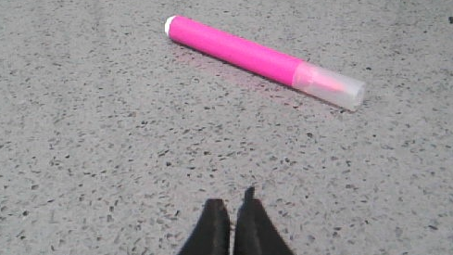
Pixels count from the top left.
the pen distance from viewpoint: 9 inches
